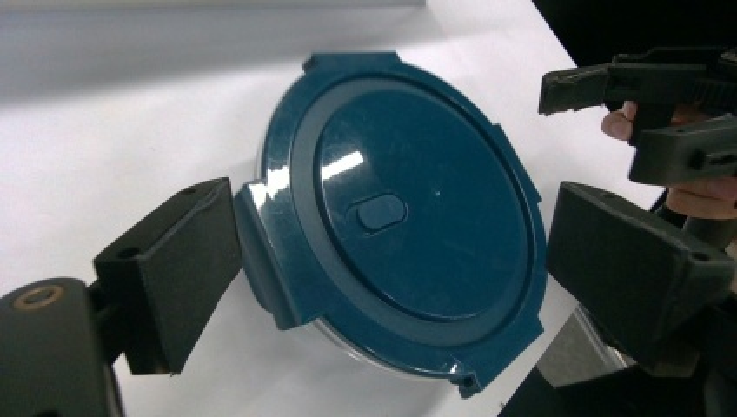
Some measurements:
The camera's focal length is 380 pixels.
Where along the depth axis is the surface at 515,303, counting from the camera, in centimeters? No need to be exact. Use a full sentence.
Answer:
In this image, the depth of the surface at 515,303 is roughly 17 centimeters.
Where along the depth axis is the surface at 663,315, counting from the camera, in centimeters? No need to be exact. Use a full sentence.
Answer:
In this image, the depth of the surface at 663,315 is roughly 7 centimeters.
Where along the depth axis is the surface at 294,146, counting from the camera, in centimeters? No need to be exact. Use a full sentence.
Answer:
In this image, the depth of the surface at 294,146 is roughly 14 centimeters.
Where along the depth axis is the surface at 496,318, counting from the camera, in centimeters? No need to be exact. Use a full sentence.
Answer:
In this image, the depth of the surface at 496,318 is roughly 16 centimeters.
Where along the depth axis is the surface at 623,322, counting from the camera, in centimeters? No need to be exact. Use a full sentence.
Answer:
In this image, the depth of the surface at 623,322 is roughly 8 centimeters.
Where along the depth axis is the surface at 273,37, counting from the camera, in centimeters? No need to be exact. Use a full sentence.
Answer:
In this image, the depth of the surface at 273,37 is roughly 25 centimeters.
